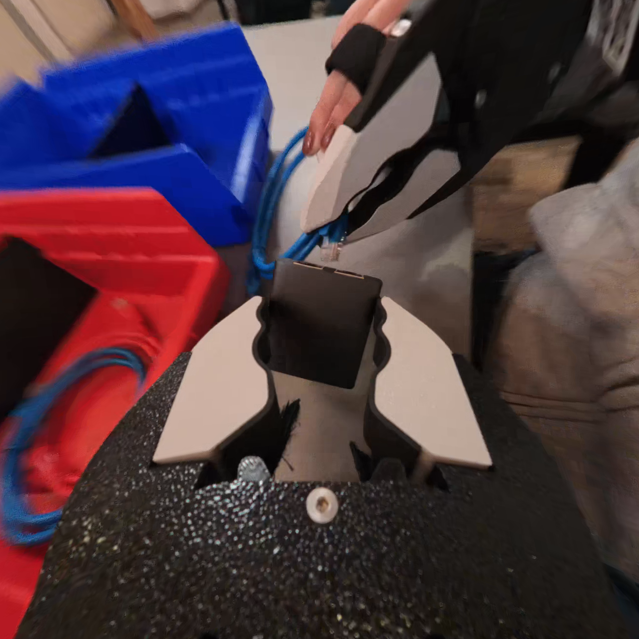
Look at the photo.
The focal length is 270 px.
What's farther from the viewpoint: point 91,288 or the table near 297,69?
the table near 297,69
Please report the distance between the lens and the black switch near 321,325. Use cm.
approximately 13.4 centimetres
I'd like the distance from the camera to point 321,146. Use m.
approximately 0.147 metres
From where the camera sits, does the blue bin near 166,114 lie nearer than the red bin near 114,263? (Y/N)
N
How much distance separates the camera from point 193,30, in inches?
approximately 109.5 inches
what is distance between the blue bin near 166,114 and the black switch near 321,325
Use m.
approximately 0.383 metres
